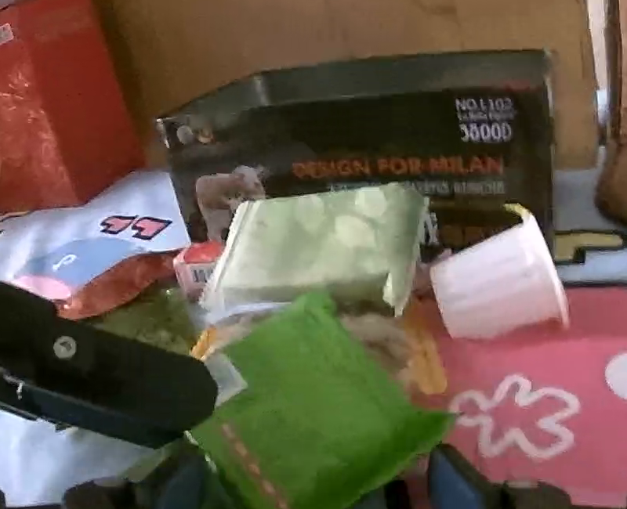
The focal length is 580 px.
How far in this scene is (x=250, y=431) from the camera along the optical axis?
0.156 metres

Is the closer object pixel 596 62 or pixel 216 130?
pixel 216 130

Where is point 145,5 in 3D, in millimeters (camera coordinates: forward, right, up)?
(488, -152, 232)

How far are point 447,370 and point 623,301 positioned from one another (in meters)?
0.083

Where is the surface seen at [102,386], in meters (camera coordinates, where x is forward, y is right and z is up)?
(0.123, -0.047, -0.029)

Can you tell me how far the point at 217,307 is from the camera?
228 millimetres

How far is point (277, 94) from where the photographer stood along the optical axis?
0.392 meters

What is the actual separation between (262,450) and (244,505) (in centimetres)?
1.6

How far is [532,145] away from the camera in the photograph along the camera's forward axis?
0.230m

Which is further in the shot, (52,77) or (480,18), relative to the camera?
(52,77)

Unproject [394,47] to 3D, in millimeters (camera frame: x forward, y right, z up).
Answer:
(419, 60, 157)

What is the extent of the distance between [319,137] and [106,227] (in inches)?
8.70

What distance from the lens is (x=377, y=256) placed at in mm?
211

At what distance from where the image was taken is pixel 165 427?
0.438ft

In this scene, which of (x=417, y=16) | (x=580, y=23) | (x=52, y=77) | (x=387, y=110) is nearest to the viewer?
(x=387, y=110)

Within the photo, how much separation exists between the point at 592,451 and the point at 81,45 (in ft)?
1.682

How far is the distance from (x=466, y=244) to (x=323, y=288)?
0.279ft

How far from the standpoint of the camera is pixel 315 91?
38.0 centimetres

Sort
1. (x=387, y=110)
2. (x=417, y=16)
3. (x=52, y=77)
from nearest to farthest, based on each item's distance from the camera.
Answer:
(x=387, y=110), (x=417, y=16), (x=52, y=77)

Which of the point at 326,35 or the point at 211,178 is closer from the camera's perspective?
the point at 211,178

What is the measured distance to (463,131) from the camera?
0.239 metres

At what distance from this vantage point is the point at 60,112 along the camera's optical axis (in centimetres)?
47.4

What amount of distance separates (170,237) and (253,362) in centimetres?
21.8
